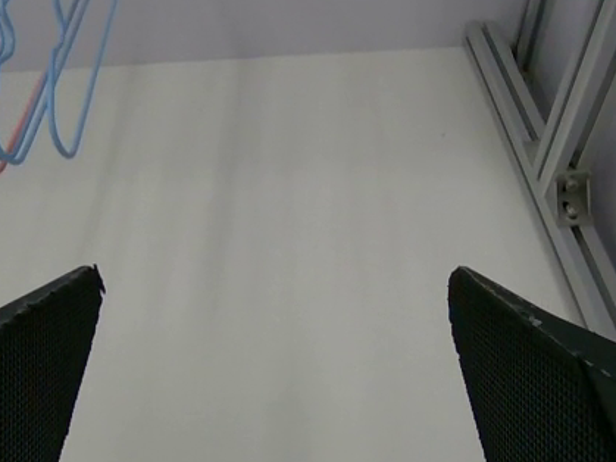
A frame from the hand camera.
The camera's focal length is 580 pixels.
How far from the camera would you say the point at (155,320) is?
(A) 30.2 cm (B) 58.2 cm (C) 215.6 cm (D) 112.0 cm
(B) 58.2 cm
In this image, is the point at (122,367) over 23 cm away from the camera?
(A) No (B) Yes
(B) Yes
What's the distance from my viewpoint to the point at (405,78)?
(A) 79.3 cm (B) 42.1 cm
(A) 79.3 cm
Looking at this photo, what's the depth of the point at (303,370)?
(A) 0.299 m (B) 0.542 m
(B) 0.542 m
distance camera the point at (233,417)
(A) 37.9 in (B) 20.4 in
(B) 20.4 in
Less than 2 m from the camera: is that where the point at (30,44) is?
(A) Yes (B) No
(A) Yes
